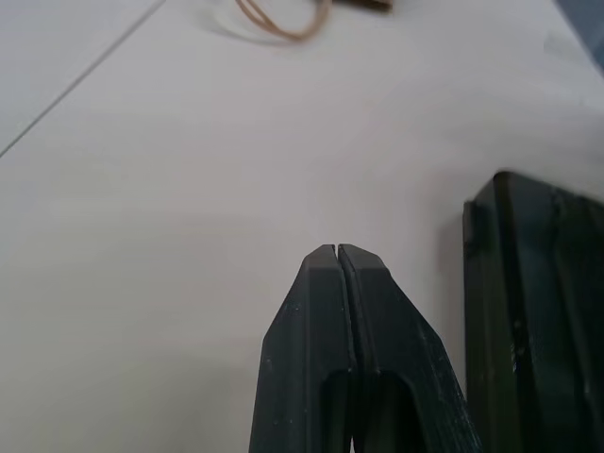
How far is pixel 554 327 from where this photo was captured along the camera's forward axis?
0.131 meters

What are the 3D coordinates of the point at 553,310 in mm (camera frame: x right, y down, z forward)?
(92, 31, 134)

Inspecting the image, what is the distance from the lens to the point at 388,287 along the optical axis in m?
0.071

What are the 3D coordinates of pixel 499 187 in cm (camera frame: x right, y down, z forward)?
(9.2, -1.9, 17.2)

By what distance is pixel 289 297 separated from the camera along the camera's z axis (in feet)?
0.237

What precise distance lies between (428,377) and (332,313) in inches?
0.71

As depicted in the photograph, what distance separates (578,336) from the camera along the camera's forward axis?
5.05 inches

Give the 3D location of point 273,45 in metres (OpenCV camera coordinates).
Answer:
(-0.021, -0.130, 0.265)

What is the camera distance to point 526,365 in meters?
0.125

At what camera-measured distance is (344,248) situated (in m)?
0.085

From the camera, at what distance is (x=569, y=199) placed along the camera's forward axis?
0.166m

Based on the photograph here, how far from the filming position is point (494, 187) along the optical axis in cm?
17.5

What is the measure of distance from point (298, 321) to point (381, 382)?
0.017 metres

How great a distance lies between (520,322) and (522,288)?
0.014m

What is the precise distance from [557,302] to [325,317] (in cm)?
11.7

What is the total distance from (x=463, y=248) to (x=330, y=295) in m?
0.129

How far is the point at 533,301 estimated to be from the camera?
0.137 m
